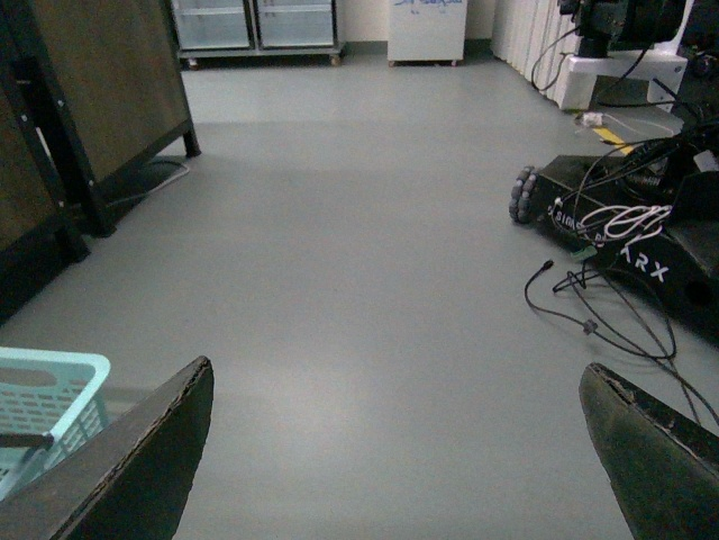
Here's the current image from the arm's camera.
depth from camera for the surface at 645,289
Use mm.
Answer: About 939 mm
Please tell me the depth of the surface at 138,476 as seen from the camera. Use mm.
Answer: About 71 mm
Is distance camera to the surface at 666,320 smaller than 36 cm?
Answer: Nope
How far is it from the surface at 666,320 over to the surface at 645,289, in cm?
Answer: About 9.5 cm
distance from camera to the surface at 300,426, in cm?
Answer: About 70.7 cm
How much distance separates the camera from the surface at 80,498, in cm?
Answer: About 6.1 cm
